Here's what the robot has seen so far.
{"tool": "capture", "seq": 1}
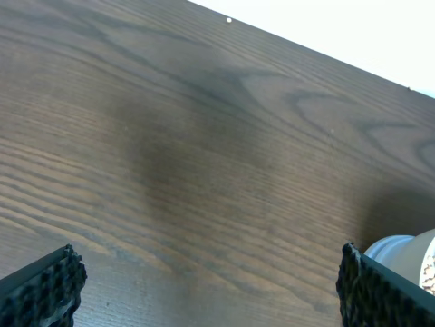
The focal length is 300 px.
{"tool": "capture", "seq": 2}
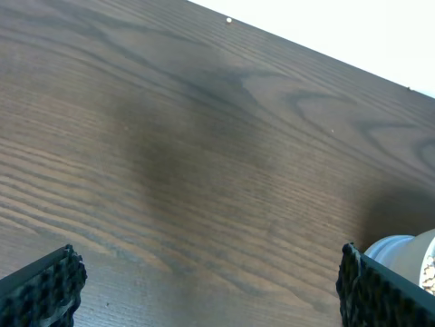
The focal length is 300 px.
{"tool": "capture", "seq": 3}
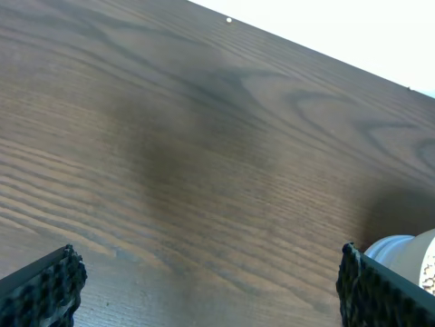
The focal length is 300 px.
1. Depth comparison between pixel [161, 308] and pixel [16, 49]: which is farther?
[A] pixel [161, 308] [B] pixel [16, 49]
[B]
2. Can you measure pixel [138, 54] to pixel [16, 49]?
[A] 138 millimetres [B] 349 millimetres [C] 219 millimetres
[A]
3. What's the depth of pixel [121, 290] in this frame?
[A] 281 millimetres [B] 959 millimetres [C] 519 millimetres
[A]
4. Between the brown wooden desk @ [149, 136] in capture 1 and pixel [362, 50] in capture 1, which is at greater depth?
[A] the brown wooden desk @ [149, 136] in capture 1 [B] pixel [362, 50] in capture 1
[B]
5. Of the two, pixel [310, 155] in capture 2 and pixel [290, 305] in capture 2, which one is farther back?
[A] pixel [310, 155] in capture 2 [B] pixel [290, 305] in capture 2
[A]
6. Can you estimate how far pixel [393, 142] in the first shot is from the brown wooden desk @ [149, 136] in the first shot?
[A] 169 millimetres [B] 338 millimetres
[B]
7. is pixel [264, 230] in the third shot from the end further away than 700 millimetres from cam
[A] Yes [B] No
[B]
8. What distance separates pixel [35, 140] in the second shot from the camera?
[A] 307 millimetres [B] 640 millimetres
[A]
